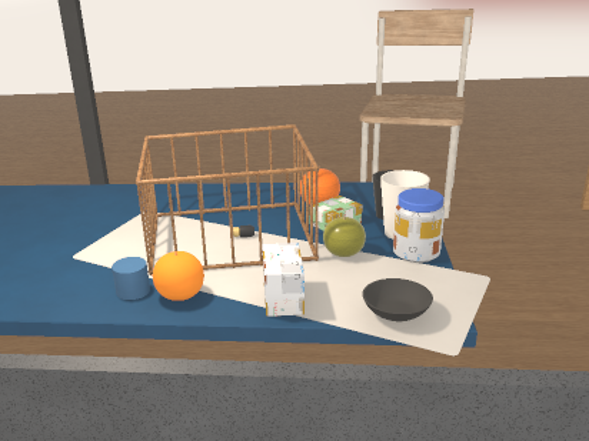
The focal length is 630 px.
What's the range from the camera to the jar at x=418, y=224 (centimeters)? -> approximately 105.8 cm
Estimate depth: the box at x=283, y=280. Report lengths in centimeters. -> approximately 92.2 cm
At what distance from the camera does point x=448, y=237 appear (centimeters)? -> approximately 279.5 cm
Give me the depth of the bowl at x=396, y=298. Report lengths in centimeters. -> approximately 97.8 cm
